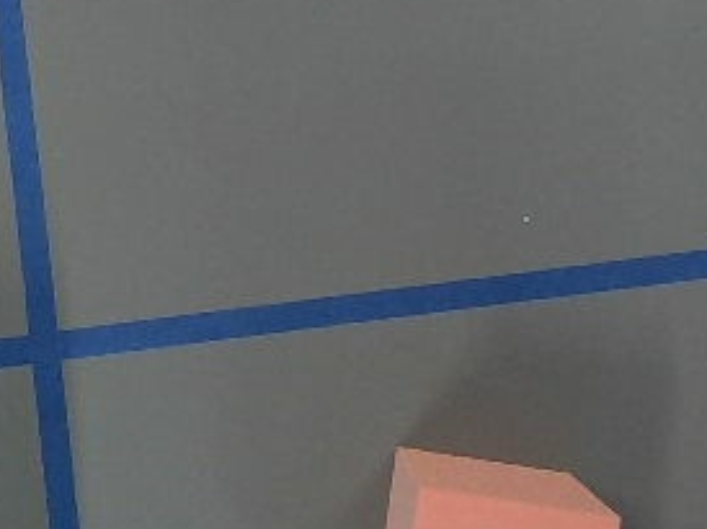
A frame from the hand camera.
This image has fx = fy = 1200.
**Estimate the camera's range to the spot at (181, 274). [mm]**
409 mm

**Is the spot at (50, 310) at less than 500 mm from the camera? Write 1 for yes and 0 for no.**
1

**What's the as-the-crow-flies distance from the spot at (594, 334) to the spot at (50, 310)? [mm]**
186 mm

**From the viewpoint of this shot, is the spot at (241, 357) under 900 mm away? Write 1 for yes and 0 for no.**
1

**Can you tell how far the spot at (550, 478) is from the camera? [mm]**
407 mm

**Estimate the true distance between the spot at (496, 279) and the spot at (589, 388). [mm]**
49 mm

**How far apart are the spot at (241, 357) and the spot at (181, 274) in real space, point to point? [mm]**
35 mm

